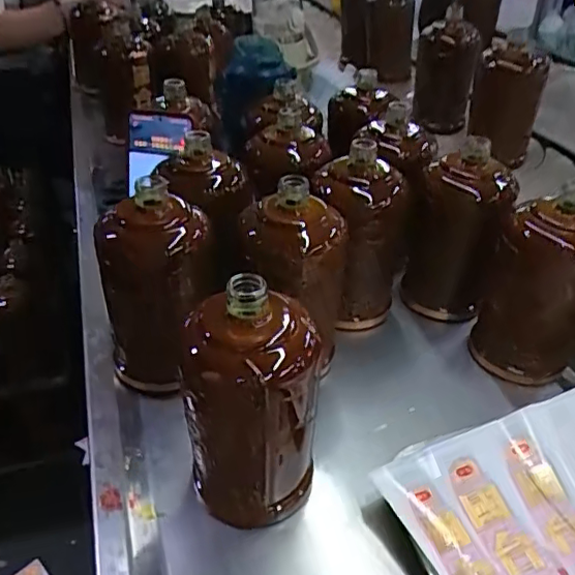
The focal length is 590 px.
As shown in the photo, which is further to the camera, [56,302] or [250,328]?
[56,302]

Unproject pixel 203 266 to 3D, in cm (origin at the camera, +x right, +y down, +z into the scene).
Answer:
(-6.8, -1.7, 47.9)

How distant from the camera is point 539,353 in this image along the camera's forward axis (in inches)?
21.76

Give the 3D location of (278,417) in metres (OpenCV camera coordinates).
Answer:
(-0.005, 0.080, 0.363)

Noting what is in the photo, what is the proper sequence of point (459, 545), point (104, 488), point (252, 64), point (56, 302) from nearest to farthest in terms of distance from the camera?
point (459, 545) < point (104, 488) < point (252, 64) < point (56, 302)

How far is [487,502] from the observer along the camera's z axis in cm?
42.8

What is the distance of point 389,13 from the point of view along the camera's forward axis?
1.179 meters

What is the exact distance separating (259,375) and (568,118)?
91.5 cm

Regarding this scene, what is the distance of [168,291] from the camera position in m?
0.479

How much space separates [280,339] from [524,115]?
0.653 m

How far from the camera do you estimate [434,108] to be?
37.93 inches

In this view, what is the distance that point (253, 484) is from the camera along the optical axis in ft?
1.307

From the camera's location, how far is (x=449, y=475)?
0.440m

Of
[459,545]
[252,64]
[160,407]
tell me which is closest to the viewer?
[459,545]

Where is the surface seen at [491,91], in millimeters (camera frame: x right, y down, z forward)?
(286, -274, 827)

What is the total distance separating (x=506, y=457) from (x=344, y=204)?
26.6cm

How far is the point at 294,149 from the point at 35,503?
0.916 meters

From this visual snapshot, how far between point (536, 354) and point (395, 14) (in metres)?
0.874

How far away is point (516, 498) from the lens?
0.431 meters

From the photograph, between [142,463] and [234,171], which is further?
[234,171]

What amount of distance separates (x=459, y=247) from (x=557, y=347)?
0.136 m

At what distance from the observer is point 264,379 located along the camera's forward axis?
1.149 feet

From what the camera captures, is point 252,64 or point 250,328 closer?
point 250,328
